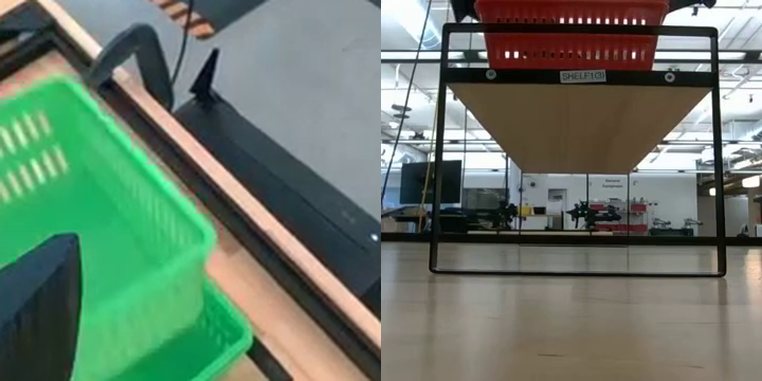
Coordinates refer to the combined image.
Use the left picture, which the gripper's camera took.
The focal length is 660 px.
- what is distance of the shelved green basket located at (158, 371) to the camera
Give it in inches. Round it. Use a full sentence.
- The shelved green basket located at (158, 371) appears at a camera distance of 16 in.
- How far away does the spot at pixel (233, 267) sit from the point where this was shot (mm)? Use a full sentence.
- The camera sees the spot at pixel (233, 267) at a depth of 613 mm.
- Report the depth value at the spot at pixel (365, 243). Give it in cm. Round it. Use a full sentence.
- Seen from the camera, the spot at pixel (365, 243) lies at a depth of 99 cm.
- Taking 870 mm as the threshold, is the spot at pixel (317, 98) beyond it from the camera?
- Yep
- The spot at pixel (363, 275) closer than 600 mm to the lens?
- Nope
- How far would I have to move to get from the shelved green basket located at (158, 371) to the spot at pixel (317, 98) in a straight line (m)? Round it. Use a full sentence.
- The spot at pixel (317, 98) lies at a distance from the shelved green basket located at (158, 371) of about 1.42 m.
